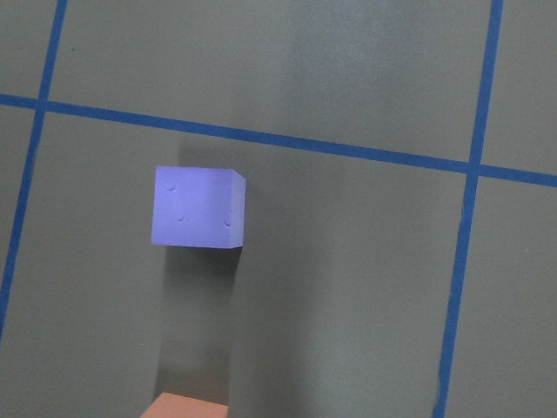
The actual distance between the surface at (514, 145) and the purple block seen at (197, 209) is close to 27.6 cm.
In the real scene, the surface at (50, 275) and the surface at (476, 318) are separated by 38.3 cm, point to point.
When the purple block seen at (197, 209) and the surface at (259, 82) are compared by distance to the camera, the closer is the purple block seen at (197, 209).
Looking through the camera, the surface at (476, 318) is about 34.4 cm away.
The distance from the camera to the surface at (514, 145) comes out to 34.9 cm.
